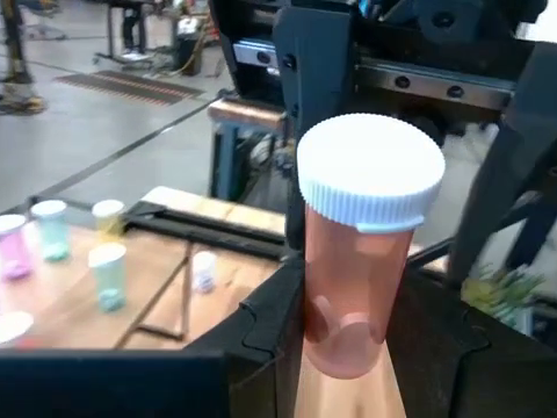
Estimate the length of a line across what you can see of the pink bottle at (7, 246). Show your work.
Physical size ≈ 6.6 cm
Edge pixels: (4, 215), (12, 279)
Size in the image = √((12 - 4)² + (279 - 215)²) = 64 px
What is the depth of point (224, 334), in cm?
6.3
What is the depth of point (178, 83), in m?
5.073
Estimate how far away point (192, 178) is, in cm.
280.8
